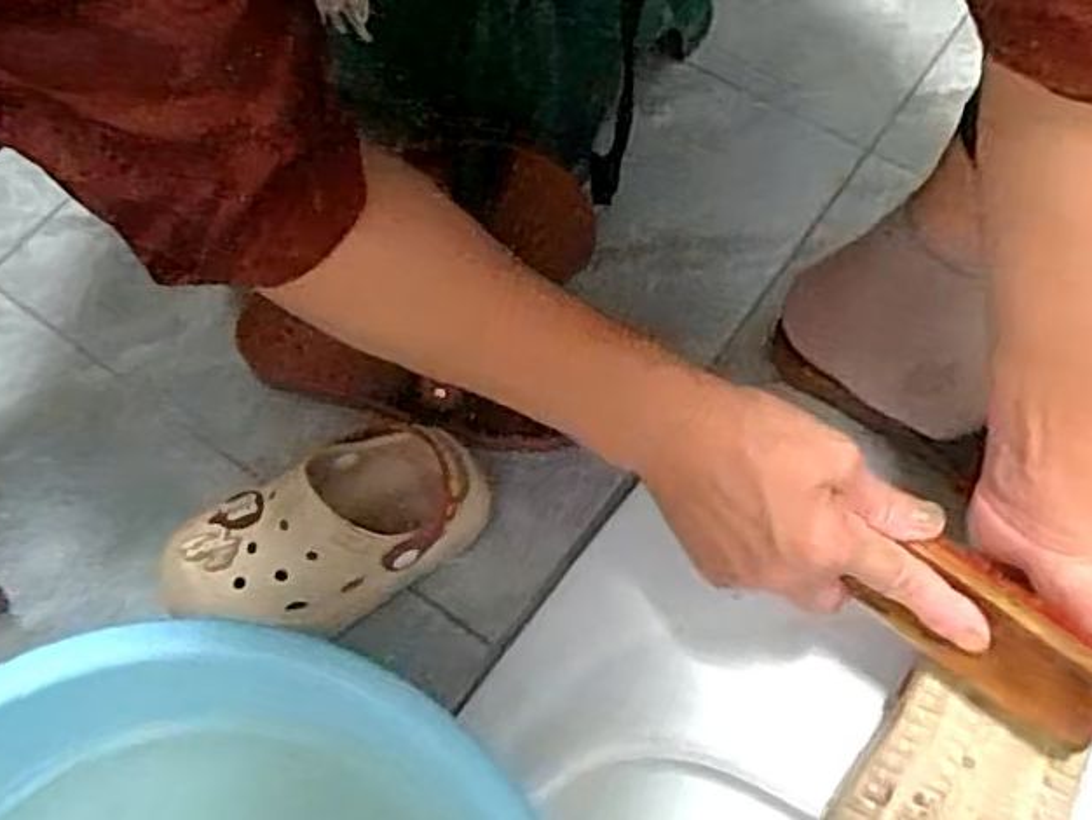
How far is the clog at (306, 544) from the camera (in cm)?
53.3
